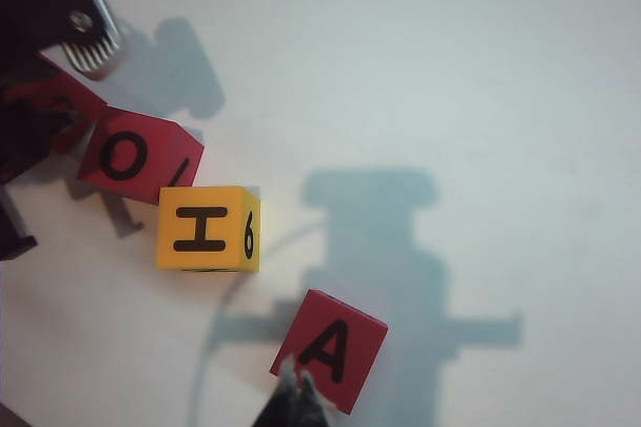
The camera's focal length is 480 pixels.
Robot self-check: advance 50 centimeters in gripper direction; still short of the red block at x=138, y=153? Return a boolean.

false

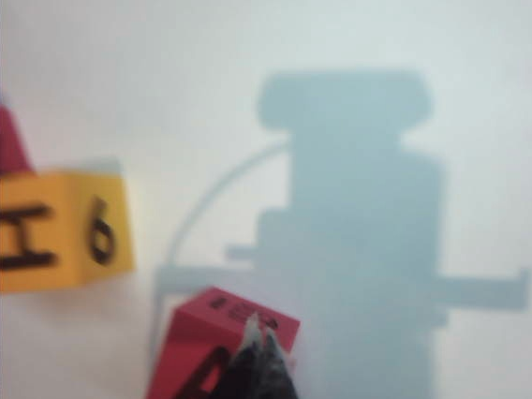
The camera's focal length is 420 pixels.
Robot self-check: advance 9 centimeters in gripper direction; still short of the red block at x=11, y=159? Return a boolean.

true

